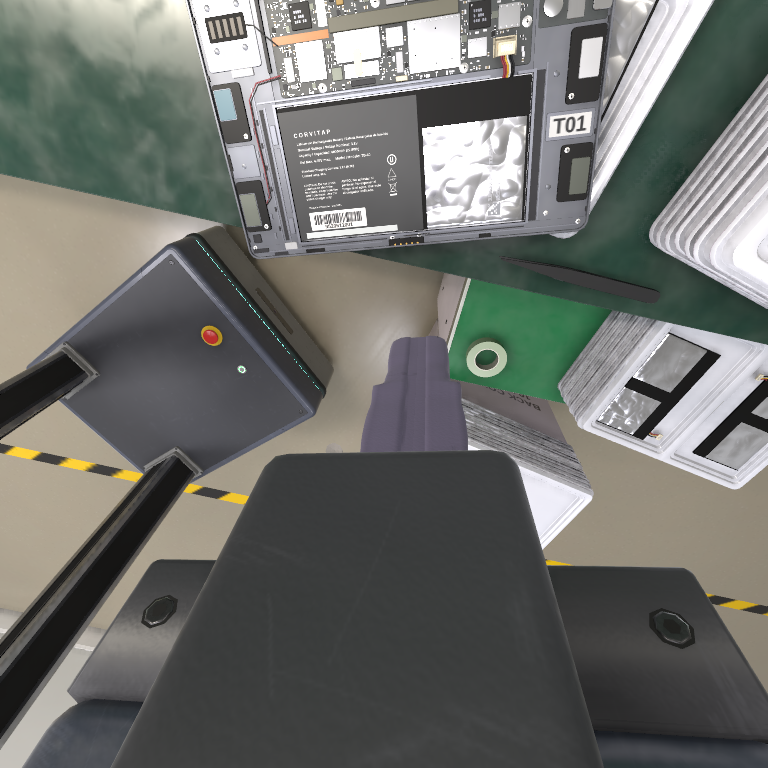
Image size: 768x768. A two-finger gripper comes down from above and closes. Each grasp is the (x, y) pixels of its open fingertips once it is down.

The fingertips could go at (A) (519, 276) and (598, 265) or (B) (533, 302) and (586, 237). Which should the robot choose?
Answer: B

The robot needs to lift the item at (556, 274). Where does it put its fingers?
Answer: [[561, 295], [581, 254]]

